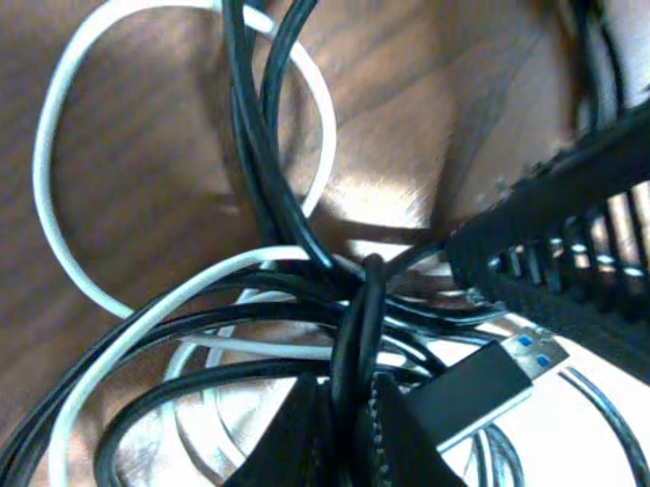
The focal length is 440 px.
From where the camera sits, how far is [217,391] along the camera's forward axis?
0.119 m

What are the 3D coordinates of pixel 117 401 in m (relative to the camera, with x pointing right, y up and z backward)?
(-0.054, -0.041, -0.116)

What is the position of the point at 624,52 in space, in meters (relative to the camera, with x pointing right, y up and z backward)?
(0.096, 0.061, -0.134)

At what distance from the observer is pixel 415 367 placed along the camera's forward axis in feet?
0.396

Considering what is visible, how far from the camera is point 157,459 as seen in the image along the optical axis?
119 mm

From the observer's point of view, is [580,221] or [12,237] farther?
[12,237]

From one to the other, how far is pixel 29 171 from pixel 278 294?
6.6 cm

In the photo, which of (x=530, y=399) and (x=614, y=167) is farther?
(x=530, y=399)

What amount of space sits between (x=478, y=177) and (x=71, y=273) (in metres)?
0.113

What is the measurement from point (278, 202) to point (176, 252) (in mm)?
30

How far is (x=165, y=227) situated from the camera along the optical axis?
11.3 cm

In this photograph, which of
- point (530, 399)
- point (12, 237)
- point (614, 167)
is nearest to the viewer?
point (614, 167)

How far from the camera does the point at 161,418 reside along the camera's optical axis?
0.384ft

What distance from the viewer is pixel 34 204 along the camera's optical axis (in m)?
0.107

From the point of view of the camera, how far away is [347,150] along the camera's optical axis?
0.121m

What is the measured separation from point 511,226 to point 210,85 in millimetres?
80

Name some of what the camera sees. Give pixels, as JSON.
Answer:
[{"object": "tangled thin black-and-white cables", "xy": [363, 305]}]

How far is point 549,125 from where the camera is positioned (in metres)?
0.132
